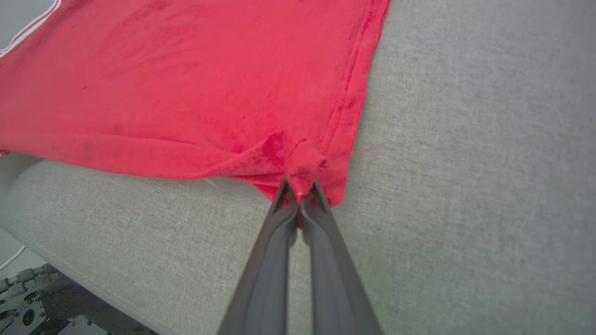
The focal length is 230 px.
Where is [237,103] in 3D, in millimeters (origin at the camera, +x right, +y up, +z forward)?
(-45, 47, 175)

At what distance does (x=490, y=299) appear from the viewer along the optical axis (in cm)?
11.9

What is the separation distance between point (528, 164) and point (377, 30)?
0.141m

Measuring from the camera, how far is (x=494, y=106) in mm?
150

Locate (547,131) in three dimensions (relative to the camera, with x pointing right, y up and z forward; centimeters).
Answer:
(16.5, 2.2, 14.0)

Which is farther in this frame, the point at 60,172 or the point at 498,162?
the point at 60,172

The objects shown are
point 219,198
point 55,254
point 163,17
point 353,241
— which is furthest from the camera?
point 163,17

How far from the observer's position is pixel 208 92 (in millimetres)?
184

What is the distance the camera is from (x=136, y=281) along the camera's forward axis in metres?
0.162

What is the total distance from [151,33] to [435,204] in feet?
0.946

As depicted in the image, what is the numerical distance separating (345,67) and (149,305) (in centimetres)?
22.3

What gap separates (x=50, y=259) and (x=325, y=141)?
0.815 feet

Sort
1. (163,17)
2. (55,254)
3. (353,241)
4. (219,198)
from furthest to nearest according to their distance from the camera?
(163,17)
(55,254)
(219,198)
(353,241)

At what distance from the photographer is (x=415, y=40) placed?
0.177m

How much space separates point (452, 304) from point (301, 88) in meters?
0.165

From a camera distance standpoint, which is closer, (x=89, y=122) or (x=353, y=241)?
(x=353, y=241)

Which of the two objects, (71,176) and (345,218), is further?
(71,176)

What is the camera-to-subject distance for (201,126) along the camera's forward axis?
6.78 inches

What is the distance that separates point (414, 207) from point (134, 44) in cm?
28.6

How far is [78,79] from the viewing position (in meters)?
0.218

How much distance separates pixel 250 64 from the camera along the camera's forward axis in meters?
0.187

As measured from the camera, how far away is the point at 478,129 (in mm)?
146

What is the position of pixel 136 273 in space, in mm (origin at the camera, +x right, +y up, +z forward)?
(-116, -79, 162)
